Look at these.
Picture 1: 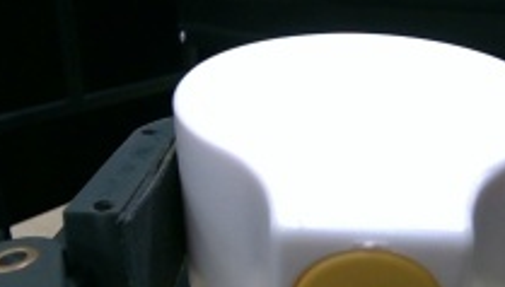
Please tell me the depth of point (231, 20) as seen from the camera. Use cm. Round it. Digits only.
39
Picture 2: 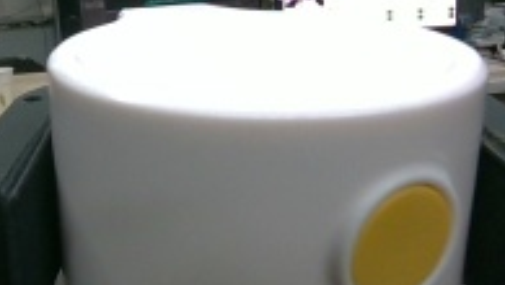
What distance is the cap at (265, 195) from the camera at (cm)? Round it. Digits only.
6
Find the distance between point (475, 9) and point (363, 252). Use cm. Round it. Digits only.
184
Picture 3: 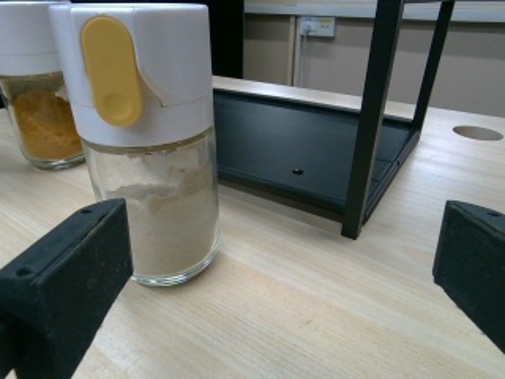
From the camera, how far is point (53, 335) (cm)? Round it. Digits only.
6
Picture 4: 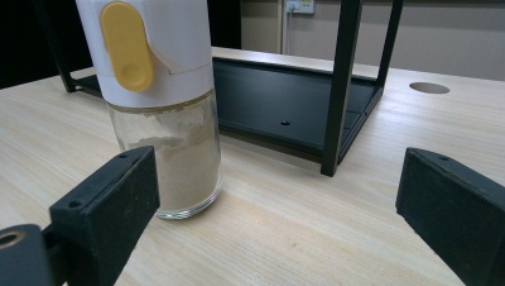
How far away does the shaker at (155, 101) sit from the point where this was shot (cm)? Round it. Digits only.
16
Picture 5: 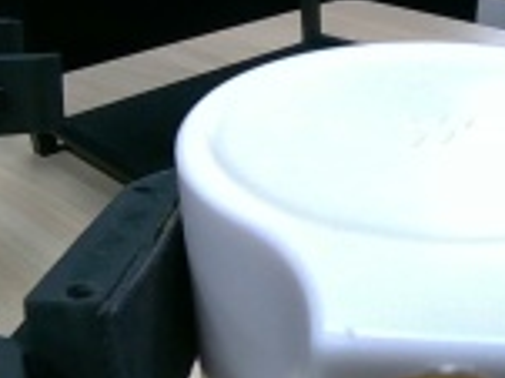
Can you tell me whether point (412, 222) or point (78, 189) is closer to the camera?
point (412, 222)
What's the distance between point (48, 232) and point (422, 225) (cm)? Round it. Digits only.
31
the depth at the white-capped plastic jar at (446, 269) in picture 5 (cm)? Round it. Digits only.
6
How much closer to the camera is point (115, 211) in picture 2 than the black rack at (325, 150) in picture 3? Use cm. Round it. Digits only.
29
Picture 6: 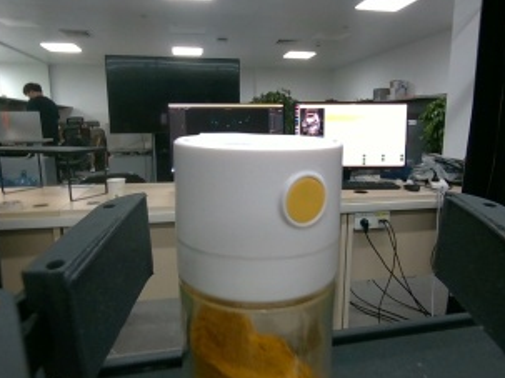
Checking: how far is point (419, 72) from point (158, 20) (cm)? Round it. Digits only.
353
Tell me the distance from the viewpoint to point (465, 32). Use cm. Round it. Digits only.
207
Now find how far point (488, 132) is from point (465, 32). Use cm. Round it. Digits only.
129
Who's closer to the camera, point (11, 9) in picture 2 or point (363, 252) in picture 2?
point (363, 252) in picture 2
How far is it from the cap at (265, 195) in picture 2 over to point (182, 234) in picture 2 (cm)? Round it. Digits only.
1
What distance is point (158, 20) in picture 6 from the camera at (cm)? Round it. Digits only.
447
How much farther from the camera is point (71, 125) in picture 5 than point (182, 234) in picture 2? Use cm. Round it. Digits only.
37
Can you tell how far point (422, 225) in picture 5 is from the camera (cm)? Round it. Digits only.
7
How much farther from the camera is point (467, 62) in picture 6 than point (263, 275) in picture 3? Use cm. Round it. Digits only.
183
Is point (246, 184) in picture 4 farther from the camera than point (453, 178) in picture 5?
Yep
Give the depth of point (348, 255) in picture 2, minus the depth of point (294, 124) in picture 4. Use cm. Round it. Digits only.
-25
